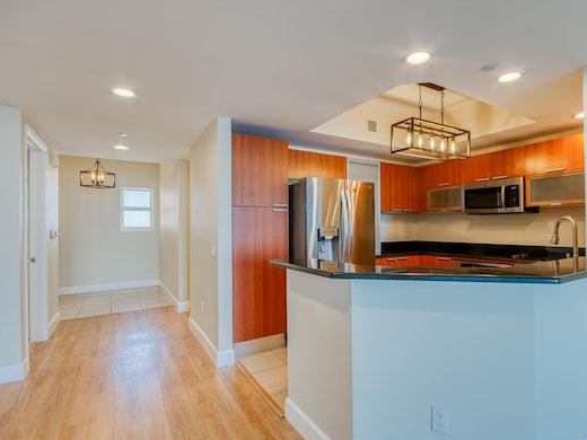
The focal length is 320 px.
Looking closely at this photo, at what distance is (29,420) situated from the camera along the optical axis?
8.01 feet

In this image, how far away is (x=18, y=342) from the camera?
10.0ft

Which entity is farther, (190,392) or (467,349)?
(190,392)

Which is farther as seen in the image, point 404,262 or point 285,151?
point 404,262

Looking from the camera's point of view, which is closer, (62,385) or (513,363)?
(513,363)

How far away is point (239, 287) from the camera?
332 centimetres

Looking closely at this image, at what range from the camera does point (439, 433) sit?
149 centimetres

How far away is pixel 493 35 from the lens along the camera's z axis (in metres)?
1.69

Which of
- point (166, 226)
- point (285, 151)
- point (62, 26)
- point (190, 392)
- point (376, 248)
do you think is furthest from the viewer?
point (166, 226)

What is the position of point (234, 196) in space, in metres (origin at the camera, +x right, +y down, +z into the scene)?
(-0.59, -0.24, 3.31)

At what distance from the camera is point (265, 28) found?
67.1 inches

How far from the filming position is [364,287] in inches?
61.7

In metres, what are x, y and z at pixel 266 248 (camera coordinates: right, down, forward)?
(-0.27, 0.31, 3.49)

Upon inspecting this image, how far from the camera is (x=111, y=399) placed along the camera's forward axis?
8.73ft

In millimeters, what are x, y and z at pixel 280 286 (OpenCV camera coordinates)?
(-129, 739, 3575)

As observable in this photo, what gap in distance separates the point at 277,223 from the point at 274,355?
1394 millimetres

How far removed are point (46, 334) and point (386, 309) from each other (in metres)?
4.35

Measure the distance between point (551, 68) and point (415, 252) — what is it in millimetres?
3395

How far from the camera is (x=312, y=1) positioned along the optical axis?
1.48m

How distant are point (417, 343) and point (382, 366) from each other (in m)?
0.21

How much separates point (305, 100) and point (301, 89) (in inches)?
8.8

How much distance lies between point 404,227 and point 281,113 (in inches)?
131

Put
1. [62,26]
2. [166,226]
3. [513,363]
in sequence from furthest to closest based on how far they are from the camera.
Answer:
1. [166,226]
2. [62,26]
3. [513,363]
